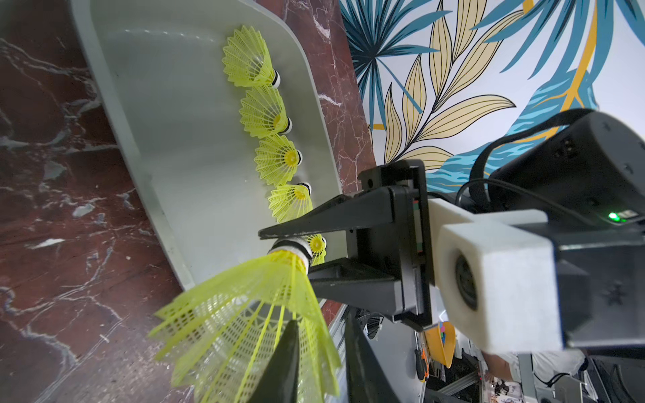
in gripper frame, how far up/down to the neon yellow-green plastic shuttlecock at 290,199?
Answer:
down: 65 mm
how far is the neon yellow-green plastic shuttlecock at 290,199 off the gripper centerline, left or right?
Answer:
left: 48 mm
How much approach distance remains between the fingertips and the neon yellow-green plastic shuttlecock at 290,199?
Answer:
244 mm
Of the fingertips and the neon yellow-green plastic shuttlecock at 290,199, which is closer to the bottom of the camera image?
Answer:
the fingertips
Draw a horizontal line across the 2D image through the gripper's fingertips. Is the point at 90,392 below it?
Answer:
yes
